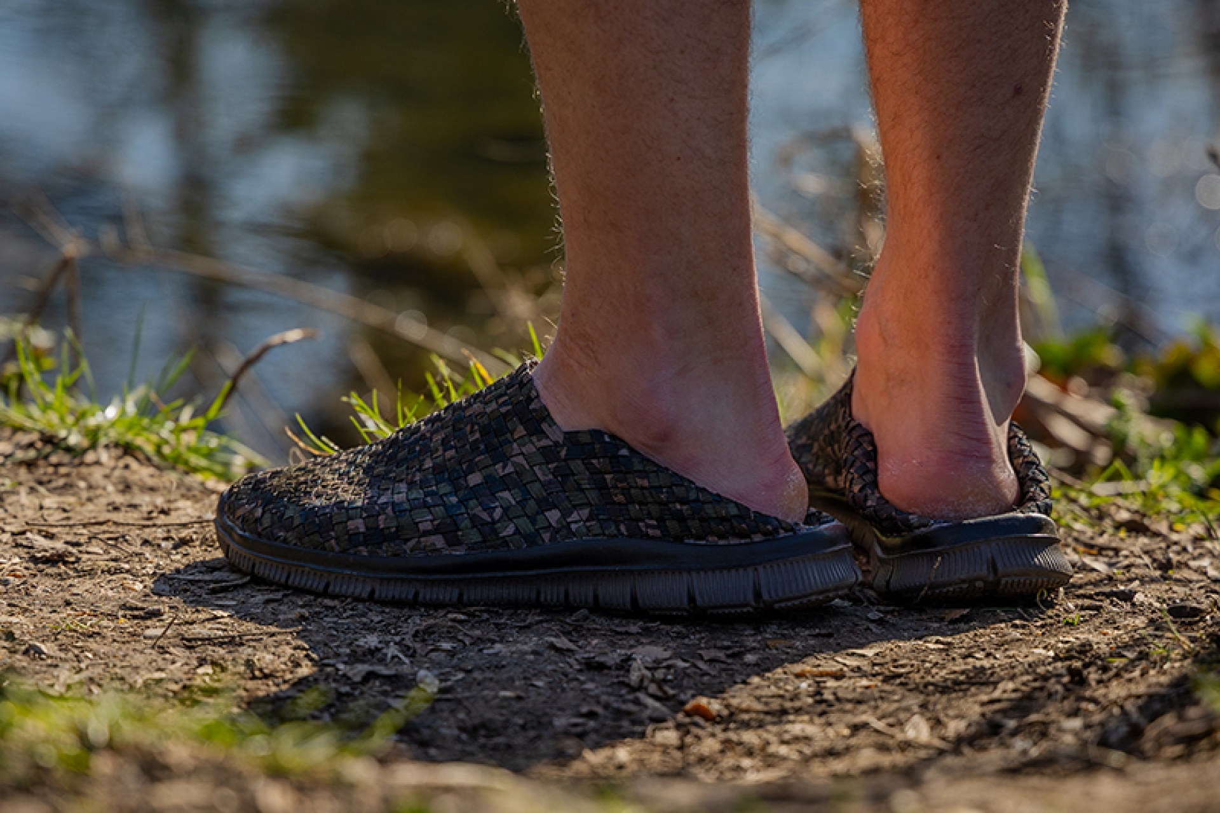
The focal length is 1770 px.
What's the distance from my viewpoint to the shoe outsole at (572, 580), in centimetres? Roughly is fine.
80cm from the camera.
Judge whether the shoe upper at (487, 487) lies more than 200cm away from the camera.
No.
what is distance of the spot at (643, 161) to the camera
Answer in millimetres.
It's about 744mm away.
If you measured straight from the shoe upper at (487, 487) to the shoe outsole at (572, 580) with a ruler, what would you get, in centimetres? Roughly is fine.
About 6cm.
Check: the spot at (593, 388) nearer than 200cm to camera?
Yes.
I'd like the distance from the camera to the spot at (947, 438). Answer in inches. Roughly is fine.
That's 32in.
